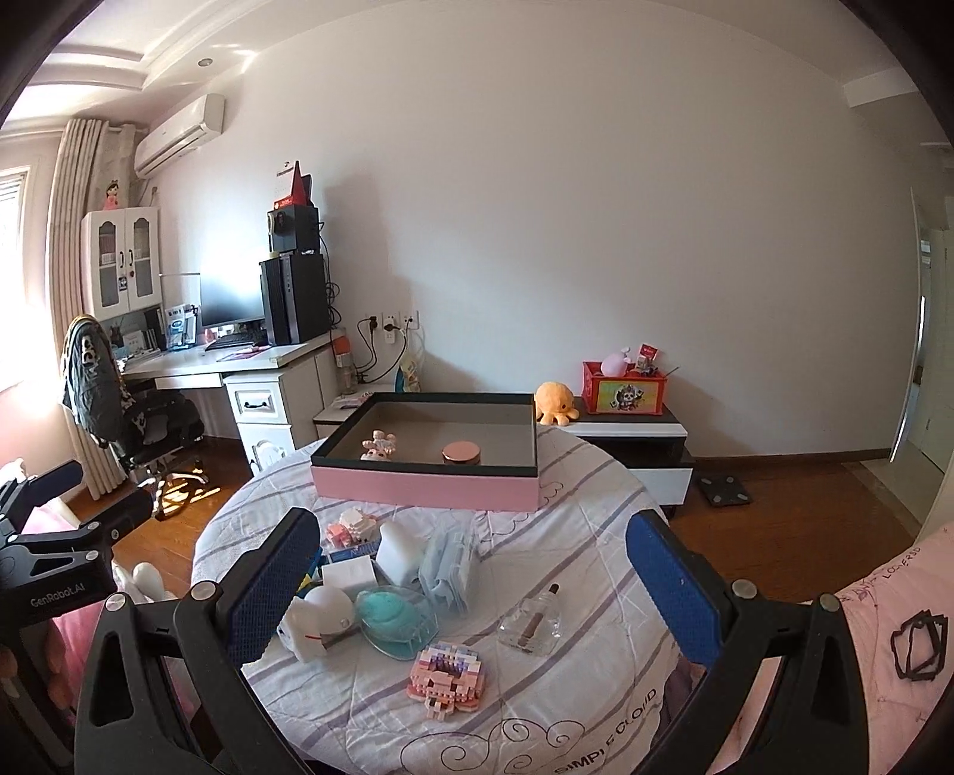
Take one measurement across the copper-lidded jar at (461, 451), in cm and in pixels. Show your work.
Physical span: about 4.6 cm
Edges: (442, 451), (480, 452)
Span in pixels = sqrt((480 - 442)^2 + (452 - 451)^2) = 38 px
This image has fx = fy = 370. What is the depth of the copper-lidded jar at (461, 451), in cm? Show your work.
Distance from the camera = focal length * physical span / span in pixels = 370 * 4.6 / 38 = 44.8 cm
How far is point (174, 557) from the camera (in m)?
1.132
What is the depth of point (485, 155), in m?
1.312
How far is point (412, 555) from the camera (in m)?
0.298
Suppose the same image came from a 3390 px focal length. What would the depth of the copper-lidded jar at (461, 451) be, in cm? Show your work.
Distance from the camera = focal length * physical span / span in pixels = 3390 * 4.6 / 38 = 410.4 cm
